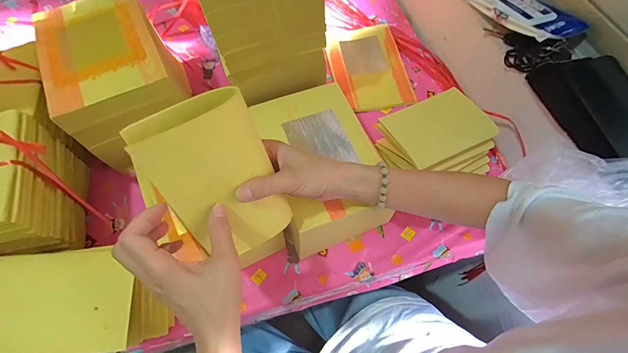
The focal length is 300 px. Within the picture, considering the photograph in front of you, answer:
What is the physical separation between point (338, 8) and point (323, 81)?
32.9cm

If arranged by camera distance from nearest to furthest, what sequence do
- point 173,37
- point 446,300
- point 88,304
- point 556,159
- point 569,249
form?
point 569,249 → point 88,304 → point 556,159 → point 173,37 → point 446,300

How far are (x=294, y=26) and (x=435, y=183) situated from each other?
29.4cm

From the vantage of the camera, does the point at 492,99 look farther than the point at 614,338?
Yes

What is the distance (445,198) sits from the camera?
0.362 metres

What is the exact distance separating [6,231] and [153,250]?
0.230 meters

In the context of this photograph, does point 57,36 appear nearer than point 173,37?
Yes

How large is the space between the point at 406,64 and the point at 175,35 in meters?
0.529

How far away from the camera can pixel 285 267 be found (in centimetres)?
47.4

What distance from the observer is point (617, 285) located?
239 millimetres

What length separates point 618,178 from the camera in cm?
37.4

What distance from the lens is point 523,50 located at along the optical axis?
48.6cm

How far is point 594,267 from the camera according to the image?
0.257 m

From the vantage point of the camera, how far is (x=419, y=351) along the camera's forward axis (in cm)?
46.1

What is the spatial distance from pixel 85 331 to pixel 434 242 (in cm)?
48.0

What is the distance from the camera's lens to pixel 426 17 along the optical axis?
0.685 metres

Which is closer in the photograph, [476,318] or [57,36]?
[57,36]

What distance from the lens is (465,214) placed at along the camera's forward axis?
0.371 m

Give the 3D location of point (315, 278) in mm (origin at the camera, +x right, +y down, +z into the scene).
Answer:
(2, 157, 467)

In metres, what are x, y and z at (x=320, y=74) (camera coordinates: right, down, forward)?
(0.011, -0.176, 0.528)

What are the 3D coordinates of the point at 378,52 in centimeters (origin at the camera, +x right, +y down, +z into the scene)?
(14.3, -27.7, 67.8)

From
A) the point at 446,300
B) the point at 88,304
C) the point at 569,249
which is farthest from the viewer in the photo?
the point at 446,300

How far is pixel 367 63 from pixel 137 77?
45.6cm
